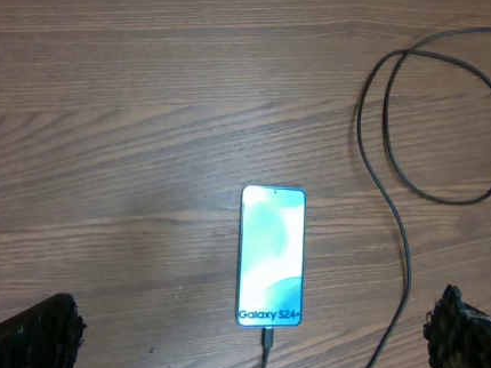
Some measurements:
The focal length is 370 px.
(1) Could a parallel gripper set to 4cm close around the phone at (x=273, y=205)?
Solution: no
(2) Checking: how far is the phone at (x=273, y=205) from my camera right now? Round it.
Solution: 43cm
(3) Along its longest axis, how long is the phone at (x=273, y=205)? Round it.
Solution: 16cm
